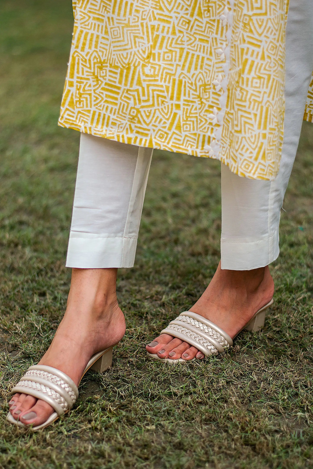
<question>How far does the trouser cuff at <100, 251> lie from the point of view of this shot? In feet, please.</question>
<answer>4.1 ft.</answer>
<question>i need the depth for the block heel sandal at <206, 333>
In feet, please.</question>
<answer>4.4 ft.</answer>
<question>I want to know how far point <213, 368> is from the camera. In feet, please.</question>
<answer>4.2 ft.</answer>
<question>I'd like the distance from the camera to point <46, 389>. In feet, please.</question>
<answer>3.8 ft.</answer>
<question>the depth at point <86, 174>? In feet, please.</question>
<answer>4.1 ft.</answer>
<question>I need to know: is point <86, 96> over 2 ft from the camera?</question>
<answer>Yes.</answer>
